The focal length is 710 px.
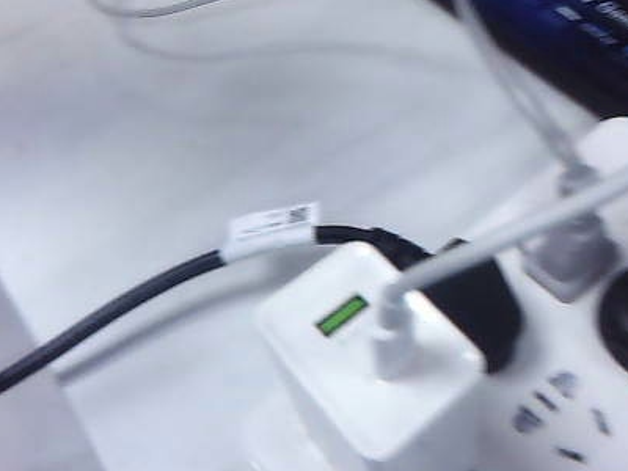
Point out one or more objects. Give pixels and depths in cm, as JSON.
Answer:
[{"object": "charger", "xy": [366, 382], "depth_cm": 14.5}, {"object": "socket", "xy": [609, 460], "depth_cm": 19.6}]

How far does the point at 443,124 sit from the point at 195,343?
13.8 centimetres

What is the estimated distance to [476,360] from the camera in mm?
143

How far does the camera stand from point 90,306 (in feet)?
0.94

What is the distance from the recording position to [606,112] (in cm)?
28.6

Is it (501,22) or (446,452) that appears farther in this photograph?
(501,22)

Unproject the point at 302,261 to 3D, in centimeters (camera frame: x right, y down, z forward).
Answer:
(-0.5, 1.0, 28.1)

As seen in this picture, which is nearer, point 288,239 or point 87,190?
point 288,239

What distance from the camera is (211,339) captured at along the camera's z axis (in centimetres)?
27.0

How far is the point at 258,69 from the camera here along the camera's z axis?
1.133 feet

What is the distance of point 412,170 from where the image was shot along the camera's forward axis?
0.30 meters

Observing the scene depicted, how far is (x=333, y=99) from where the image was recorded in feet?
1.07

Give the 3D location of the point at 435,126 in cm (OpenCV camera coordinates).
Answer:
(5.3, -4.8, 30.7)

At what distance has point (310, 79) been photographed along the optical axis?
33.6 centimetres

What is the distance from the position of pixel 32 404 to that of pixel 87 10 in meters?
0.22

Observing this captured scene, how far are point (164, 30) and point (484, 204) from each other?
0.19 m

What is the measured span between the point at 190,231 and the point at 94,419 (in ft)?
0.26

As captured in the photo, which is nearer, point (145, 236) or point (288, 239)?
point (288, 239)
